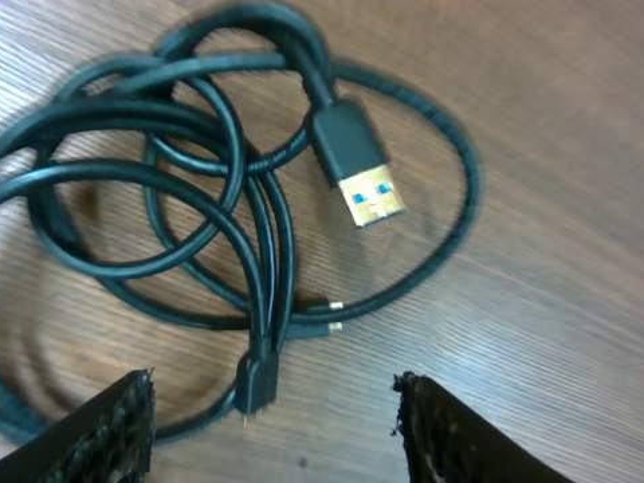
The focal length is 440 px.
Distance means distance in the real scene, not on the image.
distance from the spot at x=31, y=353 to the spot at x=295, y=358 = 9.5 cm
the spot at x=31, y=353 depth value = 13.8 cm
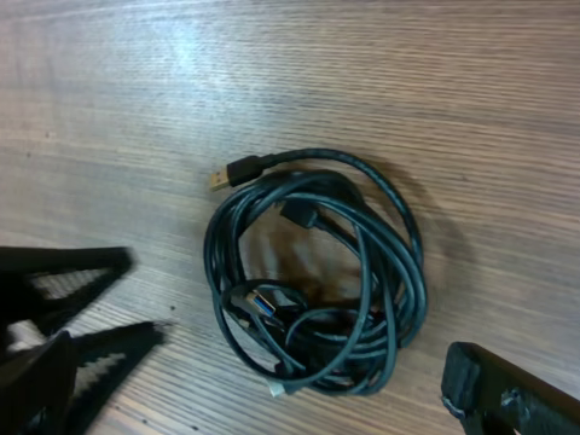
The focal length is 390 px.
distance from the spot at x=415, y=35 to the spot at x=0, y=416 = 21.8 cm
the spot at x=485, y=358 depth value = 8.6 cm
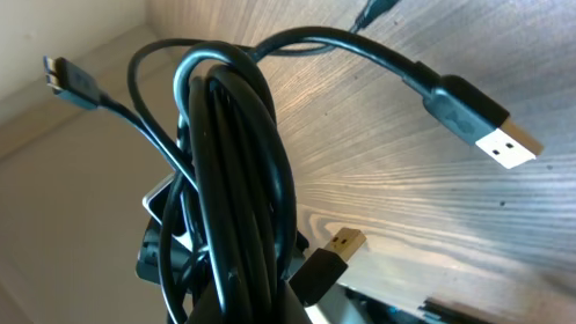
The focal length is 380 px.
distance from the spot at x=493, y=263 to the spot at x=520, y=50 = 24.3 cm
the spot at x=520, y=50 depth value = 25.0 cm
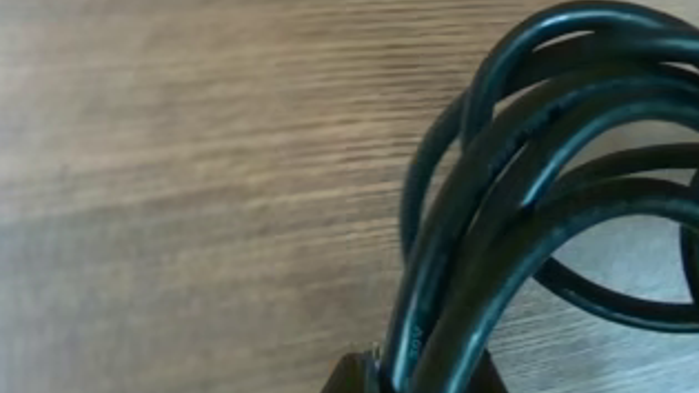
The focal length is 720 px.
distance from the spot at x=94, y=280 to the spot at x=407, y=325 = 13.1 cm
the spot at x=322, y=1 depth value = 21.3 cm
